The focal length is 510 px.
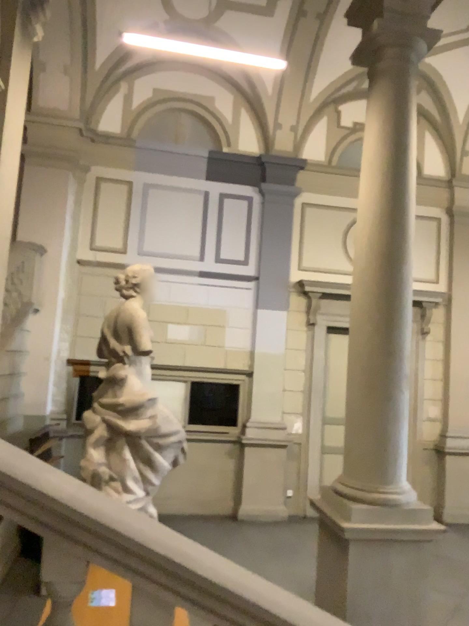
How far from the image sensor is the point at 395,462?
4359 mm

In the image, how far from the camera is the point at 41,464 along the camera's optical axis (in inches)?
63.5

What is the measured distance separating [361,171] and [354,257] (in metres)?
0.80

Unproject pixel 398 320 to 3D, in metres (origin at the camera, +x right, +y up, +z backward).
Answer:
(1.39, -0.08, -4.38)

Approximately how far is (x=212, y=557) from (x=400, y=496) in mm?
3143

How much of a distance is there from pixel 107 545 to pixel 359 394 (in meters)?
3.28

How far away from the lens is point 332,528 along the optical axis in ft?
14.5

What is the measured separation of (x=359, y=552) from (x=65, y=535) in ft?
10.8

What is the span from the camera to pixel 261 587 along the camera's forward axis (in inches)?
64.1

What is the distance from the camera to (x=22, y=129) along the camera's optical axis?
14.4 feet

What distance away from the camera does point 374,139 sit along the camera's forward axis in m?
4.68

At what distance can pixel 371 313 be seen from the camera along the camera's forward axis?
448cm

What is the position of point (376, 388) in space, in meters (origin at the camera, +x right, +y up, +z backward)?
(1.21, -0.66, -4.41)

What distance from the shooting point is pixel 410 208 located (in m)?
4.57

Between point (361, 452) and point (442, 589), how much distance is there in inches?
48.4

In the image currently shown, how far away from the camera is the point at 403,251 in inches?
175

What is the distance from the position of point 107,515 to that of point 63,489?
15cm

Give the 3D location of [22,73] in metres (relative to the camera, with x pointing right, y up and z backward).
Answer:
(-1.70, 1.90, -4.10)
